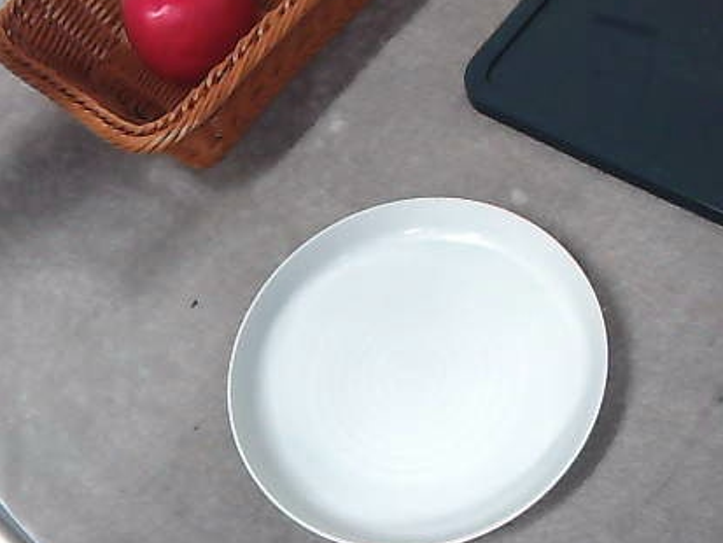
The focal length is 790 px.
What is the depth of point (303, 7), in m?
0.429
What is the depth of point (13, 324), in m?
0.486
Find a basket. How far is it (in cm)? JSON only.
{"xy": [60, 41], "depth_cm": 52.8}
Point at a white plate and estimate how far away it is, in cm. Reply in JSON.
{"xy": [417, 366], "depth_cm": 39.3}
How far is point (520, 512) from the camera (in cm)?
34.0
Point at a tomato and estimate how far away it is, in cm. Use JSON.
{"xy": [184, 16], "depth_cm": 46.1}
